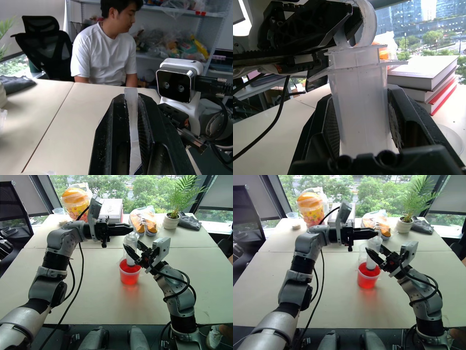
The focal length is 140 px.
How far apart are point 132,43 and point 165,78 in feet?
2.632

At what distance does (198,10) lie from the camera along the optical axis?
1376 millimetres

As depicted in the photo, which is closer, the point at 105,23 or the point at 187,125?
the point at 187,125

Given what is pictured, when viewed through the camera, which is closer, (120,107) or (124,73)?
(120,107)

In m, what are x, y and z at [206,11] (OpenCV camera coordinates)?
(0.897, -0.760, 1.382)

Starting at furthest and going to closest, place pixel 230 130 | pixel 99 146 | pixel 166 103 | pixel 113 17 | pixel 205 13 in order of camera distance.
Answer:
pixel 205 13
pixel 113 17
pixel 230 130
pixel 166 103
pixel 99 146

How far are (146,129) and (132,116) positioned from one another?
1.21 inches

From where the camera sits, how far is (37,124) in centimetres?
40.7

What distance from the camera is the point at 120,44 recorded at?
889 millimetres

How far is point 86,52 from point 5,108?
510mm

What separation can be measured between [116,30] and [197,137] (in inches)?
31.90

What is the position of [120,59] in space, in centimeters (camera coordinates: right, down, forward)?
(3.4, -18.5, 91.1)

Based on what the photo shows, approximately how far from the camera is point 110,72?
919 mm

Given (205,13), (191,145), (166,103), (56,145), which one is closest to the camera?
(191,145)

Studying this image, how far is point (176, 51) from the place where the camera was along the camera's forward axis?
5.264 feet

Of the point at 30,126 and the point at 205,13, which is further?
the point at 205,13

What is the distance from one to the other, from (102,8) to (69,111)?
24.76 inches

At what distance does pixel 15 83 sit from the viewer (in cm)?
54.8

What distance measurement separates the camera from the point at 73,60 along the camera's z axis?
0.856m

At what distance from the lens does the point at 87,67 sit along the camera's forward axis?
86.1 cm

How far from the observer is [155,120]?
0.226 ft

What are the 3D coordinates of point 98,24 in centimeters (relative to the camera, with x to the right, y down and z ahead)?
(-10.2, -38.3, 85.2)

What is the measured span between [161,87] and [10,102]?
0.514 m
